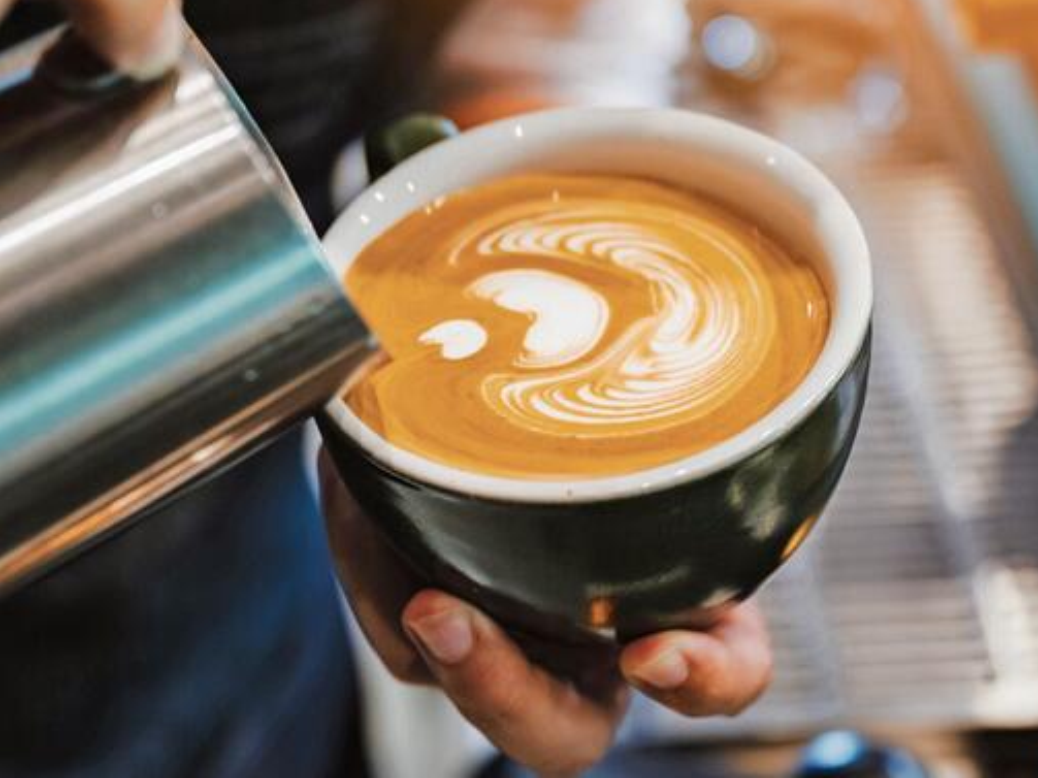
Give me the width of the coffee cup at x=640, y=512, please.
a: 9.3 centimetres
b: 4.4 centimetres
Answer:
a
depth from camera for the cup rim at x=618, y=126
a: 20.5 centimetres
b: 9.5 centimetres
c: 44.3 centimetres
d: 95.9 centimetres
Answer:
c
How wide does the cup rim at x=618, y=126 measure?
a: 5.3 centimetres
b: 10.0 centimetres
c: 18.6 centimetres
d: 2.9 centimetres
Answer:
b
